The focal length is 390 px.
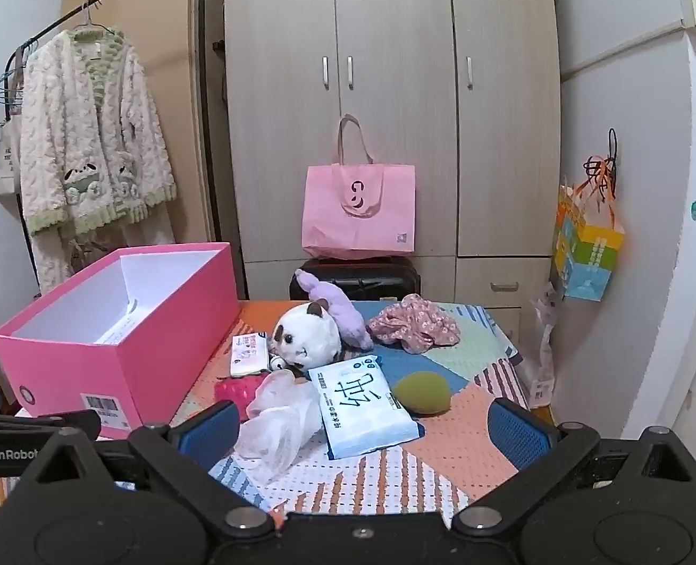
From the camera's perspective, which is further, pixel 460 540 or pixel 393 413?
pixel 393 413

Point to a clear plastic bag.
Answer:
(279,424)

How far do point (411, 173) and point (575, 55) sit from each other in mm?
684

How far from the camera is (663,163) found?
57.7cm

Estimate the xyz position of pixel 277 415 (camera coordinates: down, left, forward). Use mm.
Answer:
(108, 58, 307)

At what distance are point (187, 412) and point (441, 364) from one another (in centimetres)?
28.1

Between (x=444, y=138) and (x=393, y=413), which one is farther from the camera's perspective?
(x=444, y=138)

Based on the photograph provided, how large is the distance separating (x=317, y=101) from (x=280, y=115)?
0.12m

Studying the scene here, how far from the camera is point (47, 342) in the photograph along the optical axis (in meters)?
0.28

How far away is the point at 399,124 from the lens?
112.2 centimetres

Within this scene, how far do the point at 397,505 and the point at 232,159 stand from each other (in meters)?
1.16

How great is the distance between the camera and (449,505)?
25.4 cm

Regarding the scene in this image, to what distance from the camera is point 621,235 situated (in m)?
0.73

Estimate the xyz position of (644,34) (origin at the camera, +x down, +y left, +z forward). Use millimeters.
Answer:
(-555, -619, 541)

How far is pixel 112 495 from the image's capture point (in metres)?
0.05

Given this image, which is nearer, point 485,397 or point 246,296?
point 485,397

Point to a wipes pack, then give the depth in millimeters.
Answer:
(364, 406), 346 millimeters

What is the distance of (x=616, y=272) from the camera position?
79.7cm

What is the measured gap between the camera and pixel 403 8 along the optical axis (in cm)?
98.7
